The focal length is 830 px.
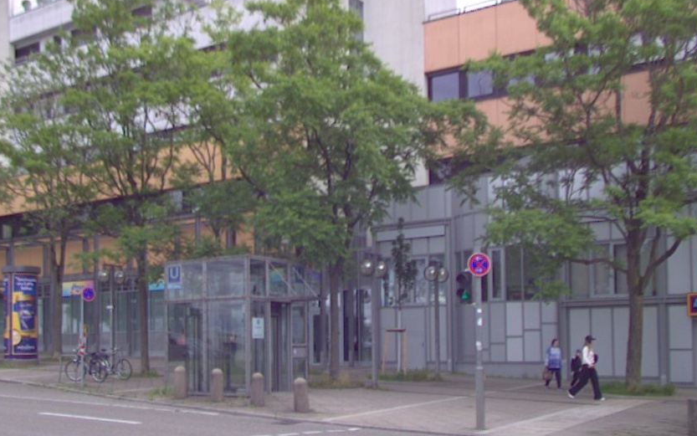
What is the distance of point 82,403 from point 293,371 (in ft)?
18.3

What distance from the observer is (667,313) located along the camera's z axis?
95.9ft

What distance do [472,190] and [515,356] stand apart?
251 inches

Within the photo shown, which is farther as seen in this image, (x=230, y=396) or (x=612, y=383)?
(x=612, y=383)

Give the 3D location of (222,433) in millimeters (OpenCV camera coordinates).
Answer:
(-2144, 3561, 13799)

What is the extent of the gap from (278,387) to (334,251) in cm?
506

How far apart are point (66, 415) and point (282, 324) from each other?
276 inches

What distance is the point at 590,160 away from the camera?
25.6m

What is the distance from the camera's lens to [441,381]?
91.8 ft

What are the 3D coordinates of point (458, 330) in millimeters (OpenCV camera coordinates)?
(4281, 4314, 32985)

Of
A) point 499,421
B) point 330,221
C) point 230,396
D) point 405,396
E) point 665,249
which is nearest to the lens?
point 499,421

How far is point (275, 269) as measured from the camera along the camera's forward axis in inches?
922

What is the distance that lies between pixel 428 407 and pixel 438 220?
15146 mm

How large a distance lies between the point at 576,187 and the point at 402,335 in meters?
8.38

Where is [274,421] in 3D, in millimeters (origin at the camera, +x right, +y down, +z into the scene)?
(-1544, 4093, 16975)

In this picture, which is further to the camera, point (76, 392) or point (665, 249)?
point (665, 249)

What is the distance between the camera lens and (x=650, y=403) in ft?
70.8

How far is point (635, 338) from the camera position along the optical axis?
2967 cm

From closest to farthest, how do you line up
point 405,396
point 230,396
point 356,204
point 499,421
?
1. point 499,421
2. point 230,396
3. point 405,396
4. point 356,204

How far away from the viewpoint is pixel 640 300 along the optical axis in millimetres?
25293

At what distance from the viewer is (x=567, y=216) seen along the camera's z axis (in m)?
25.7

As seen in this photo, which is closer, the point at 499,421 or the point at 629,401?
the point at 499,421

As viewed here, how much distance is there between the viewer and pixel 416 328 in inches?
1337
